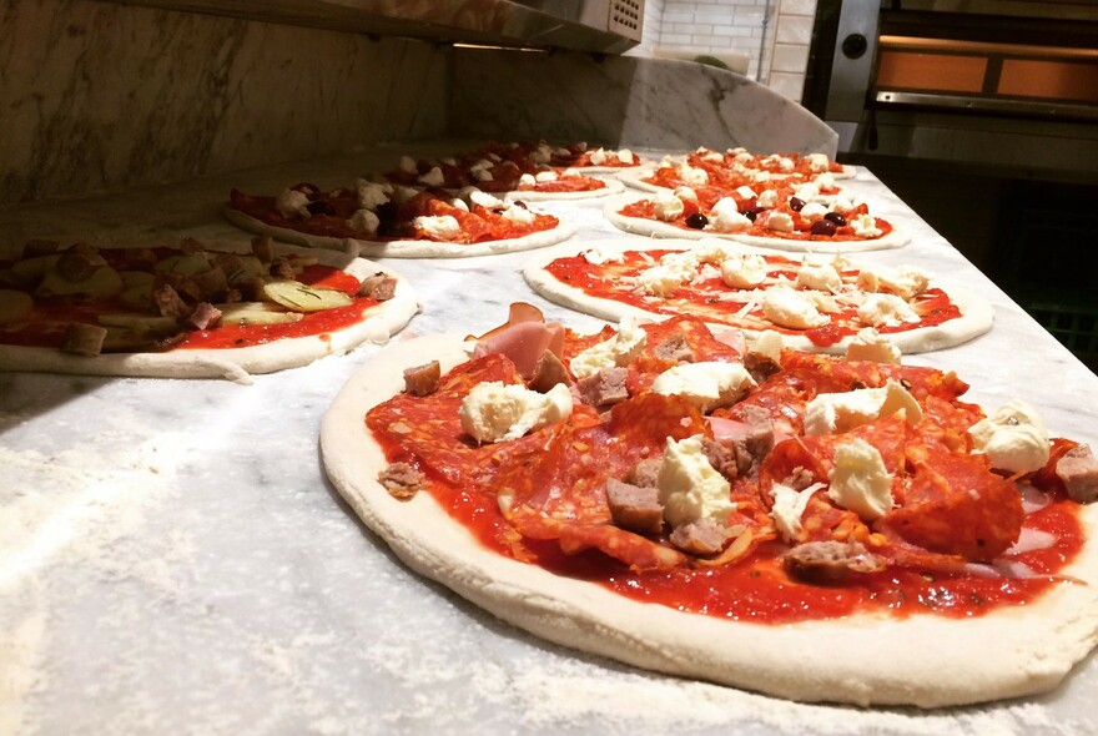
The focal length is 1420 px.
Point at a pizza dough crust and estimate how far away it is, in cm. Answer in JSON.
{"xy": [617, 312], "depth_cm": 85.1}
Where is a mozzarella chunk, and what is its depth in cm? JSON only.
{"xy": [859, 408], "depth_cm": 65.6}
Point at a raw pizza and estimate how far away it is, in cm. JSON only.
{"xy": [762, 296], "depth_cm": 88.7}
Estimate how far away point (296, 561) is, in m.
0.587
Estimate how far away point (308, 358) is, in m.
0.746
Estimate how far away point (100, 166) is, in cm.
105.0
